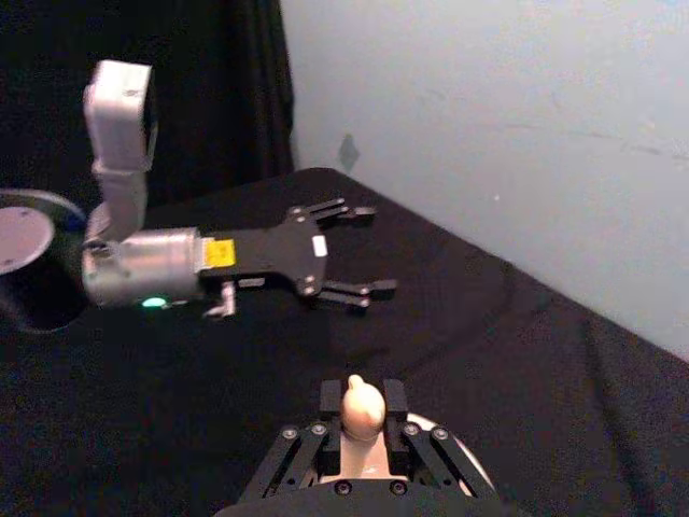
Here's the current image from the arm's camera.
Relative to the camera, the black curtain near column 253, row 96 sits at a depth of 853 mm.
Relative to the camera, the surface at column 261, row 262 sits at a depth of 319 mm.
Relative to the camera, the surface at column 168, row 196 sits at a depth of 885 mm.
Relative to the camera, the surface at column 278, row 379 sits at a depth of 389 mm.
Relative to the camera, the surface at column 337, row 459 sits at a depth of 131 mm.
